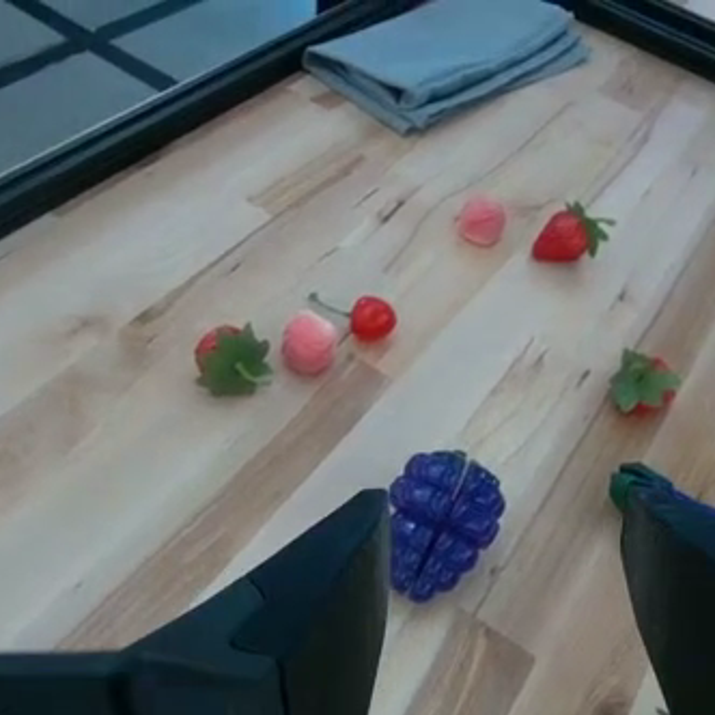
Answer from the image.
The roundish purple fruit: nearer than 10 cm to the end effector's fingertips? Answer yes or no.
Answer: No
